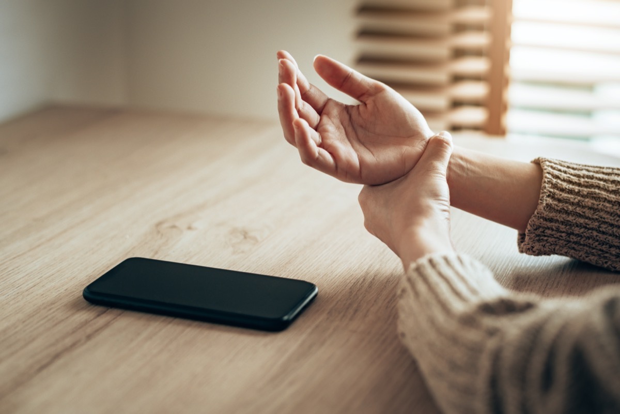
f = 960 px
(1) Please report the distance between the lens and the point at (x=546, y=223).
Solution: It's 68.9 cm away.
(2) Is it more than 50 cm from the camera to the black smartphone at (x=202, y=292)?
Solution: Yes.
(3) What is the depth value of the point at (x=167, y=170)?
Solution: The point at (x=167, y=170) sits about 87.0 cm away.
